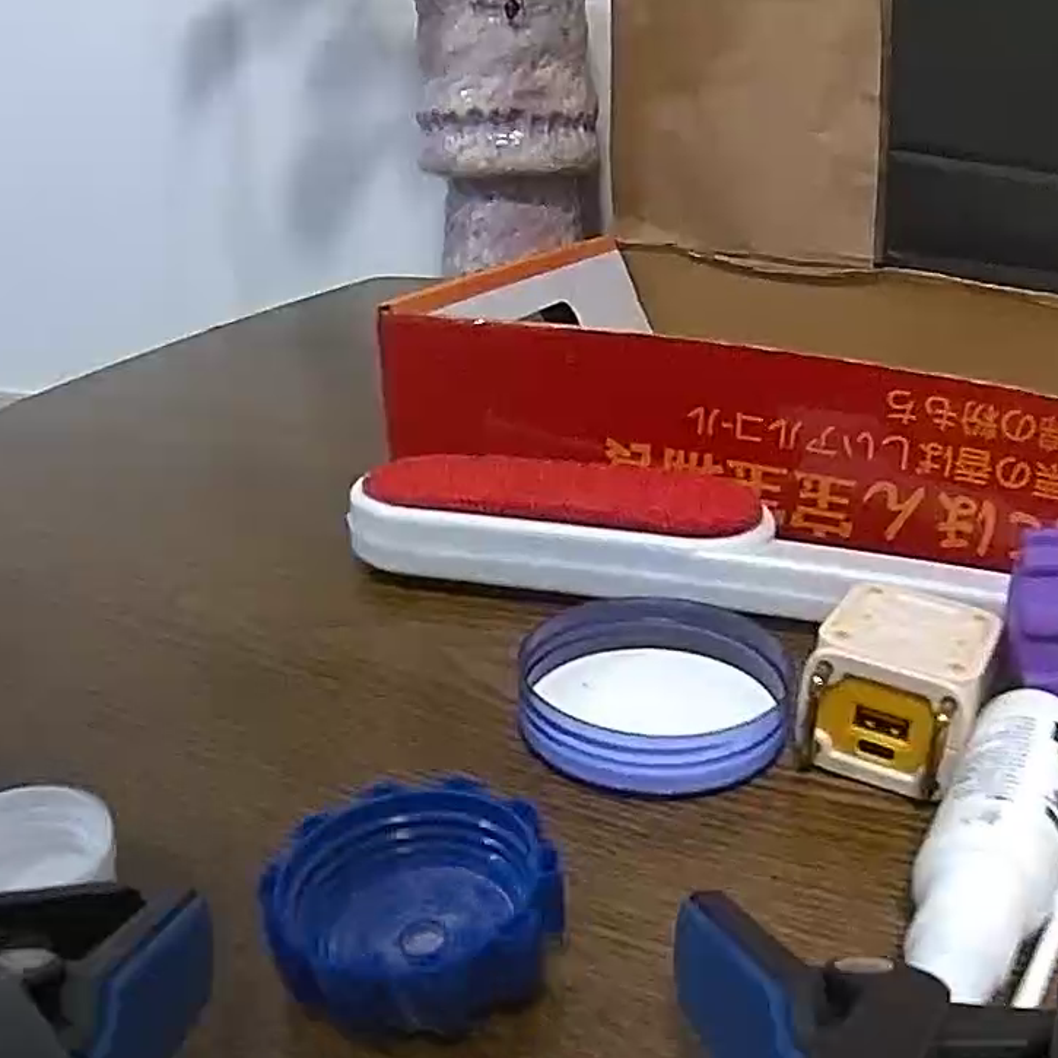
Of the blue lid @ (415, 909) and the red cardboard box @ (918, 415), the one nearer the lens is the blue lid.
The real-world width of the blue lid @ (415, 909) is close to 5.0 centimeters.
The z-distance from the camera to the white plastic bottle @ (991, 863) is 17.4 centimeters.
